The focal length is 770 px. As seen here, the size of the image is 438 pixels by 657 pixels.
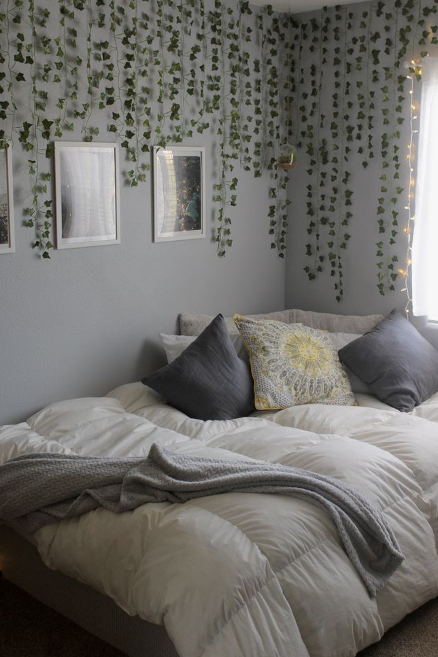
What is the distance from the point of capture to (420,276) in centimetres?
399

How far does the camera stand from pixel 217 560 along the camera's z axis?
2.24 metres

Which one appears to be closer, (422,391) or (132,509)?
(132,509)

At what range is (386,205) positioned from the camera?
4.15 m

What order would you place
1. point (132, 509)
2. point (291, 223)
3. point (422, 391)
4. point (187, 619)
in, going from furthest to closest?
point (291, 223) → point (422, 391) → point (132, 509) → point (187, 619)

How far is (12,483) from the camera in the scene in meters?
2.74

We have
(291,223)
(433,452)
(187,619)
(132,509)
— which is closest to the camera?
(187,619)

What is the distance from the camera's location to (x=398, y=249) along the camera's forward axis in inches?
163

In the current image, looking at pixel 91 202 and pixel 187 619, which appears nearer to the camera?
pixel 187 619

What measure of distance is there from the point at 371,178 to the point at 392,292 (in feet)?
2.08

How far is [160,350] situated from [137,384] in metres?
0.31

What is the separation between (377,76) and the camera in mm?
4046

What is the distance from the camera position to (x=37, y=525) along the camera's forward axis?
2664 mm

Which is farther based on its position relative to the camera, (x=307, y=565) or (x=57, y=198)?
(x=57, y=198)

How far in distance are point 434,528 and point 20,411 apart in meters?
1.78

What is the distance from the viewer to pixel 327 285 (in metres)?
4.50

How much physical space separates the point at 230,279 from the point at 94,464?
184 cm

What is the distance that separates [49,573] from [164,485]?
0.63 metres

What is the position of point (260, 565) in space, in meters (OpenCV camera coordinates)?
(0.12, 0.69, 2.26)

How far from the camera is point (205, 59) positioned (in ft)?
12.9

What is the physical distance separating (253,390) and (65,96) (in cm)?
156

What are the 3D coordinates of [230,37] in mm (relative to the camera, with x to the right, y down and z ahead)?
(63, -1536, 4032)

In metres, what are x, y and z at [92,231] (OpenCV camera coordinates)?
(-0.58, -0.44, 3.53)
